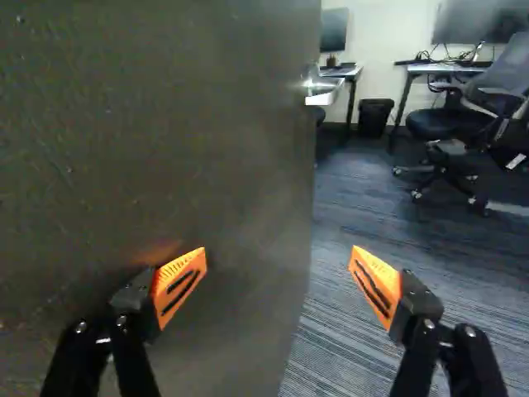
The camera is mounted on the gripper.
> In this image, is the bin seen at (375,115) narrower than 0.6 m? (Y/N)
Y
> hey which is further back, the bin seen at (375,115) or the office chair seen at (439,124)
bin
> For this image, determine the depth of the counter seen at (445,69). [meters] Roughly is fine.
1.63
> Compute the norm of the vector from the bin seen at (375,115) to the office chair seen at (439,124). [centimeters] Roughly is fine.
107
